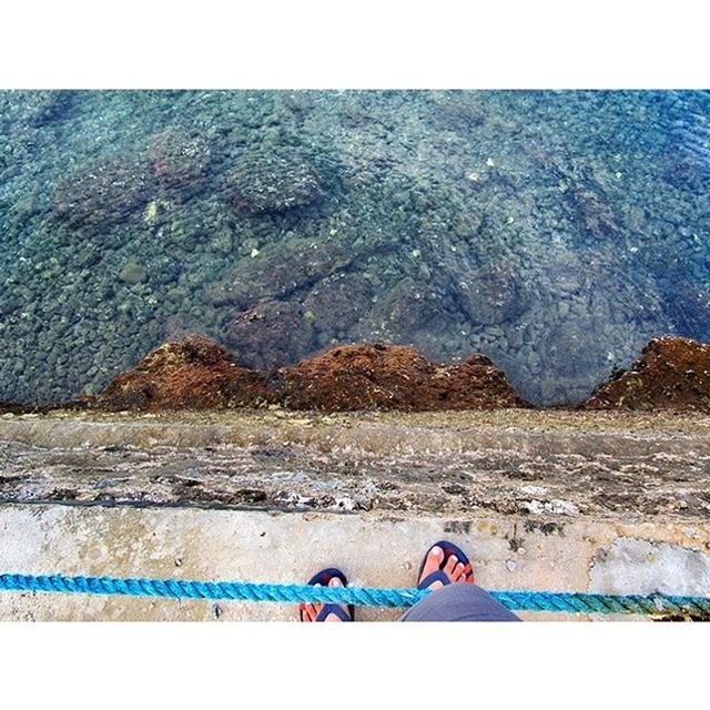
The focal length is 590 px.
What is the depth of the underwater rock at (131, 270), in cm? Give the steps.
Edges: (118, 274), (147, 274)
Physical size ≈ 18.8 cm
Size in the image = 147 − 118 = 29 px
Depth = focal length × physical size ÷ size in the image = 590 × 18.8 ÷ 29 = 382.5 cm
